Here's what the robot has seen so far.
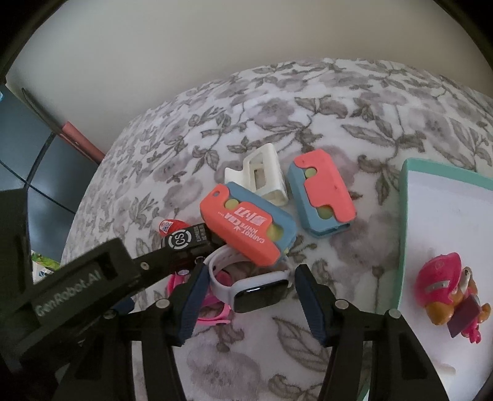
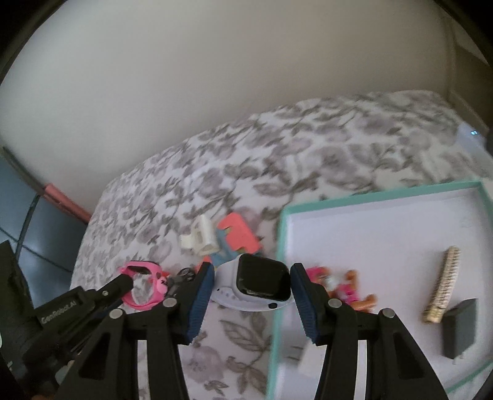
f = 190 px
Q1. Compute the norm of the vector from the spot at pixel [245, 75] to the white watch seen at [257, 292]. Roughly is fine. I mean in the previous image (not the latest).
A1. about 407 millimeters

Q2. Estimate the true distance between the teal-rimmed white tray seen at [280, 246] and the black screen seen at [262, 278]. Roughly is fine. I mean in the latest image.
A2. about 91 millimeters

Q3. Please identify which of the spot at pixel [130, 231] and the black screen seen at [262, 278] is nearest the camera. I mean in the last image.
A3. the black screen seen at [262, 278]

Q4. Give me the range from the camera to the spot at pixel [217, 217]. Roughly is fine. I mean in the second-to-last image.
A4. about 128 millimeters

